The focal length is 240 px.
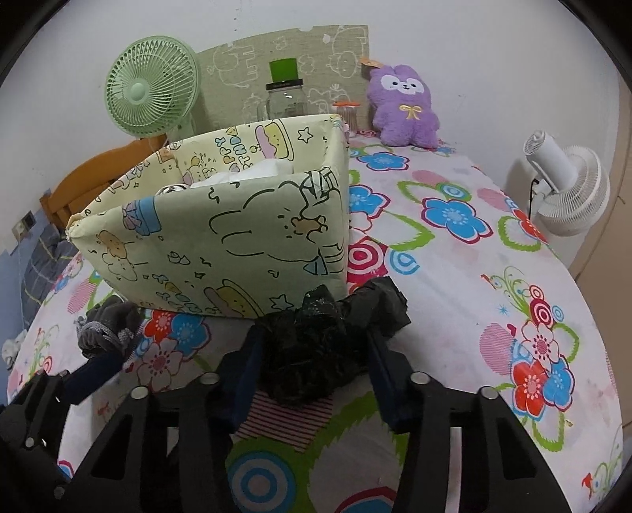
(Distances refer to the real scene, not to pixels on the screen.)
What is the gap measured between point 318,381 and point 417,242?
0.147 m

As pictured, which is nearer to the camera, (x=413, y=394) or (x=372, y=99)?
(x=413, y=394)

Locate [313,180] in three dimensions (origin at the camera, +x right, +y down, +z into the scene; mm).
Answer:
(0, -32, 83)

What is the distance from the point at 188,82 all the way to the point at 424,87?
45.4 cm

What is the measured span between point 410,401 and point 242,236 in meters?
0.092

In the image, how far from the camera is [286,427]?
0.351 ft

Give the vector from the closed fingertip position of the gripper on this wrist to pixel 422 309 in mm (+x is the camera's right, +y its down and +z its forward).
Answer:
(71, -10, 19)

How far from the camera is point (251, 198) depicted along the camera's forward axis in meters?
0.087

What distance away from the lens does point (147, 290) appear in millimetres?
140

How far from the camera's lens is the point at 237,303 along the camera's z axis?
0.456ft

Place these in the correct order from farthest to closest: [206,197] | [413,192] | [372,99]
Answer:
1. [372,99]
2. [413,192]
3. [206,197]

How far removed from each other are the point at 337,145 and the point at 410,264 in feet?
0.363

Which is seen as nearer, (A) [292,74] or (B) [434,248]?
(B) [434,248]

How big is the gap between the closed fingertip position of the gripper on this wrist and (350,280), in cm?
6.0

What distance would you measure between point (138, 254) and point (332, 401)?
13.8cm

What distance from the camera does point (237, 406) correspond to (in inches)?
2.66

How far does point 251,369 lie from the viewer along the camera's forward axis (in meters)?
0.086

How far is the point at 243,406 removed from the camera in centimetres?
7.1

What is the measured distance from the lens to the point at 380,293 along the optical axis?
0.124m

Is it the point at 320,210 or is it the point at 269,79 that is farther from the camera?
the point at 269,79

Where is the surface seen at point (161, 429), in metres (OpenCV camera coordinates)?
(-0.051, 0.053, 0.056)

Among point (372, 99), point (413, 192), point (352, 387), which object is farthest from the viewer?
point (372, 99)

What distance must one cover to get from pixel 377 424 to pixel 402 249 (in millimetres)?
137

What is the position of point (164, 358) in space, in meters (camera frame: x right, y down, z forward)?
(-0.106, 0.062, 0.140)

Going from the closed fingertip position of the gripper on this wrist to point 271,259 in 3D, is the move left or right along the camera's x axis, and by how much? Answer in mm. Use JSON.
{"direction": "left", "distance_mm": 21}

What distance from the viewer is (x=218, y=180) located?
7.15 inches

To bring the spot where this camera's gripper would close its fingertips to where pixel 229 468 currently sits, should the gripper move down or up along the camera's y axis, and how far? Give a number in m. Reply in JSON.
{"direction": "down", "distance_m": 0.067}
